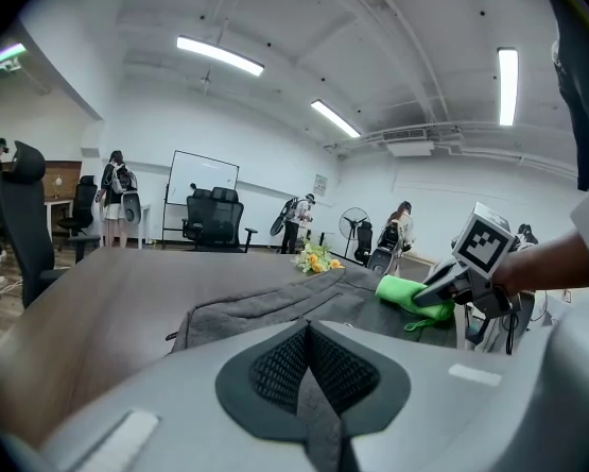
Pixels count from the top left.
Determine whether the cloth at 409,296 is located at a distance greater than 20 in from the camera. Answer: no
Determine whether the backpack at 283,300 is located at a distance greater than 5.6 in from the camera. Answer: yes
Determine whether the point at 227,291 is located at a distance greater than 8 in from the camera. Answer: yes
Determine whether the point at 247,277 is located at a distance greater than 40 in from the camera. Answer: no
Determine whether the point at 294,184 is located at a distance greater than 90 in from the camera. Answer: yes
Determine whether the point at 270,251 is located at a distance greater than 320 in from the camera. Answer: no
